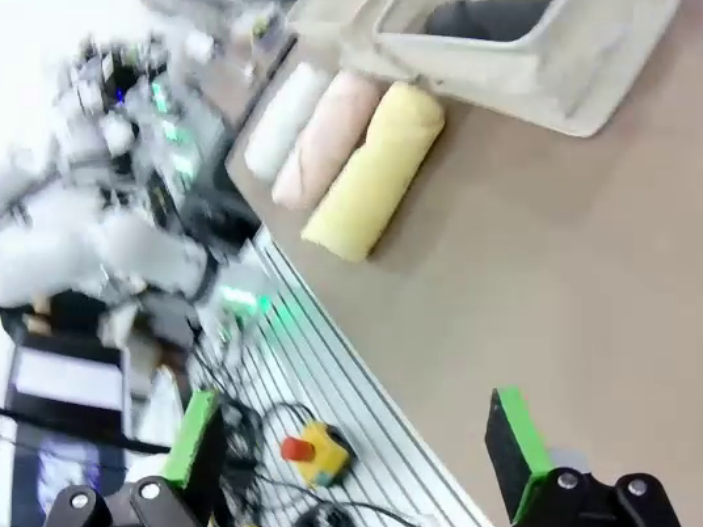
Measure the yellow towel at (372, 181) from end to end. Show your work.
Physical size ≈ 21.2 cm
Endpoints: (331, 251), (426, 94)
Size in the image = √((426 - 331)² + (251 - 94)²) = 184 px
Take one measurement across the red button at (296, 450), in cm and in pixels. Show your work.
Physical size ≈ 4.9 cm
Endpoints: (282, 447), (314, 455)
Size in the image = √((314 - 282)² + (455 - 447)²) = 33 px
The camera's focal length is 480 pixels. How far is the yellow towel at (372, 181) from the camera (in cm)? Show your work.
Depth = focal length · physical size / size in the image = 480 · 21.2 / 184 = 55.3 cm
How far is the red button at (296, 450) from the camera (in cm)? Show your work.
Depth = focal length · physical size / size in the image = 480 · 4.9 / 33 = 71.3 cm
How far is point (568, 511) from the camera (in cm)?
8.6
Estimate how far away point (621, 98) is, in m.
0.370
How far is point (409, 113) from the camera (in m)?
0.513
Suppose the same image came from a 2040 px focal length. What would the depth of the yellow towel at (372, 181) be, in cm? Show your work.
Depth = focal length · physical size / size in the image = 2040 · 21.2 / 184 = 235.0 cm
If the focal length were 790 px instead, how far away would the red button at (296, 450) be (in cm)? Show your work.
Depth = focal length · physical size / size in the image = 790 · 4.9 / 33 = 117.3 cm
